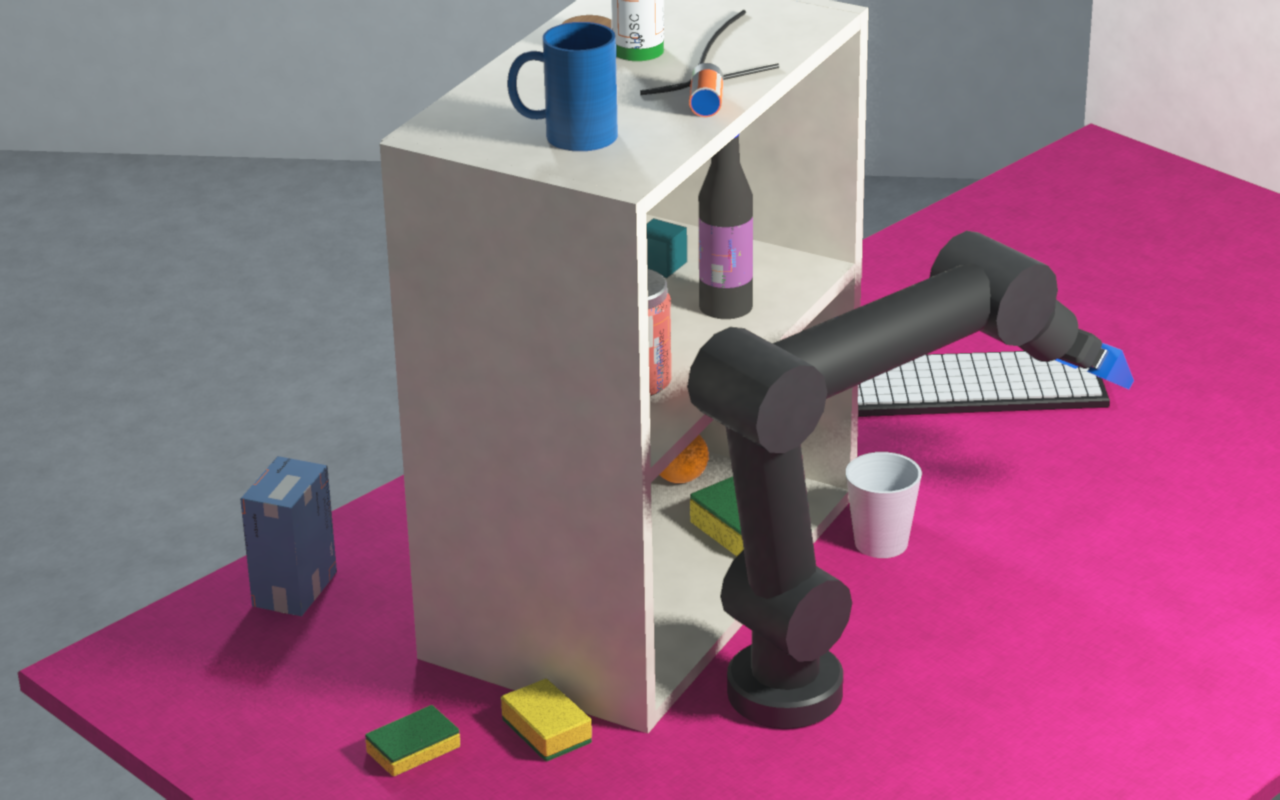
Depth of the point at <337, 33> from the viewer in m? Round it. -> 6.0
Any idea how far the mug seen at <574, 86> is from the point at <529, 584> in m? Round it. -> 0.6
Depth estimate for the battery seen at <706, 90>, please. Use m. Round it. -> 2.8
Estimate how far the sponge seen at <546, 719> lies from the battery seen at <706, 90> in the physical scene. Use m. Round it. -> 0.7
